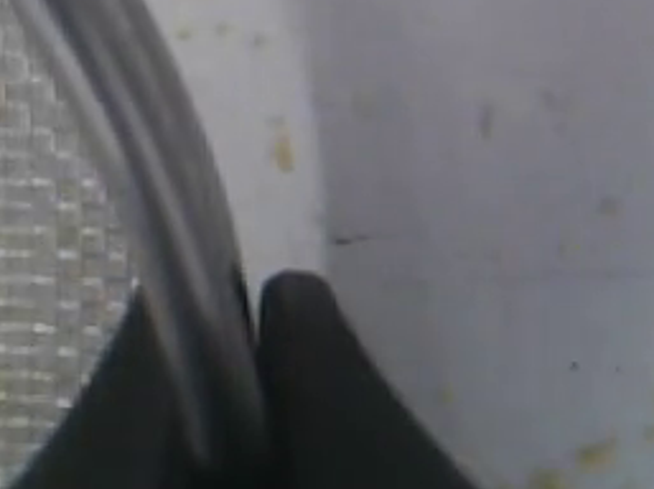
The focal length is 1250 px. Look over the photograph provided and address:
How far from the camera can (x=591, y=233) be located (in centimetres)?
14.3

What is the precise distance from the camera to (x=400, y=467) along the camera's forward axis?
0.289 ft

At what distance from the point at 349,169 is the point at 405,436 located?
0.057 meters

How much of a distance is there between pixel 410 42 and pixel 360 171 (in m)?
0.016

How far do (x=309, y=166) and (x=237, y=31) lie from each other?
0.058 ft

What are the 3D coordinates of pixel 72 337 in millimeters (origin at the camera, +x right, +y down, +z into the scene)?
(-26, 9, 127)

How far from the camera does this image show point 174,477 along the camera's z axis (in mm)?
88

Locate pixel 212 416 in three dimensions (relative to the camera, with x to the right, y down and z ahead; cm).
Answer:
(-0.9, 1.3, 10.0)

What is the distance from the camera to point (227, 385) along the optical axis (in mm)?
100

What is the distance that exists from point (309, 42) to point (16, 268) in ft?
0.138

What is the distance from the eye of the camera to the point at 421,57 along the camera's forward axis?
0.141m

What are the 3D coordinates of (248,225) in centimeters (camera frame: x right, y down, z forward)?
(-0.9, -0.2, 14.8)

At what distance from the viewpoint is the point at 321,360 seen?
0.336 ft

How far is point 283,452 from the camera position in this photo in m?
0.091

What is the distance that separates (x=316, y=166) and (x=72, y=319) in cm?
3.5

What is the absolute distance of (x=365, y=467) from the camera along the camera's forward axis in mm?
88

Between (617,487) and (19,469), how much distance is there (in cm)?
6.7

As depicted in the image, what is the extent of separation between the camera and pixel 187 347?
0.340ft
